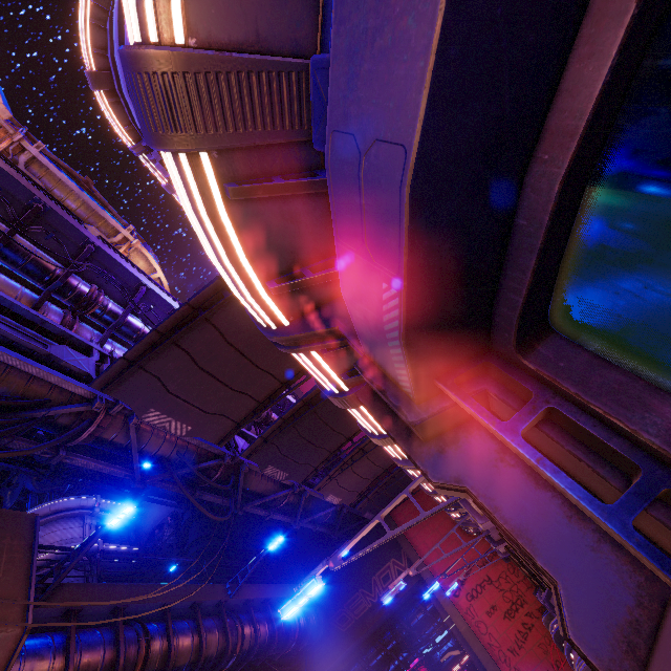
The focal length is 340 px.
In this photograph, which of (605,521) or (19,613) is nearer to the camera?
(605,521)

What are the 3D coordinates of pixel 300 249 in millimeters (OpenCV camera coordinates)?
(-312, -769, 2982)

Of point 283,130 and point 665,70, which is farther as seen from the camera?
point 283,130

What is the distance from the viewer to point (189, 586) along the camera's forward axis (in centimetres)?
1341

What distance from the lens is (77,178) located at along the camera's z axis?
14.9m

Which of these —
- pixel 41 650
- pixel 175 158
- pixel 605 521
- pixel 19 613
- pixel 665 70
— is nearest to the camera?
pixel 665 70

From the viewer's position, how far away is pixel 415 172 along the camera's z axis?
131cm

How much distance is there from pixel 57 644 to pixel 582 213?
1434cm

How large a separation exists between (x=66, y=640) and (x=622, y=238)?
14.4m

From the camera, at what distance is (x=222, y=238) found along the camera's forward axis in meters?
2.79

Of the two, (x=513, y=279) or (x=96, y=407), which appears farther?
(x=96, y=407)

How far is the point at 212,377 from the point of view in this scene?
834cm

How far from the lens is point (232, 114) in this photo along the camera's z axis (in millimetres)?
2178

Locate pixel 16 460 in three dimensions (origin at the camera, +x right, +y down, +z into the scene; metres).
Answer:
(-15.37, 6.03, 16.16)

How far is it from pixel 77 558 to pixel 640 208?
13.1 metres

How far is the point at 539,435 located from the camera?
2111 millimetres

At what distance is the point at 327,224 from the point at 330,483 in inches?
550

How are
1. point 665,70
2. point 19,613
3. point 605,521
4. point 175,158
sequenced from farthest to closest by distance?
1. point 19,613
2. point 175,158
3. point 605,521
4. point 665,70

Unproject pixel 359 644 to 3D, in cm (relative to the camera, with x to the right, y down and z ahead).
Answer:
(148, 1931, 2098)

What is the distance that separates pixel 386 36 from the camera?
1243mm

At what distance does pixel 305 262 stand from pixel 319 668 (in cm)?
2581

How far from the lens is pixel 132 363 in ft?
23.0

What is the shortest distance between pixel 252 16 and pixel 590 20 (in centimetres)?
181
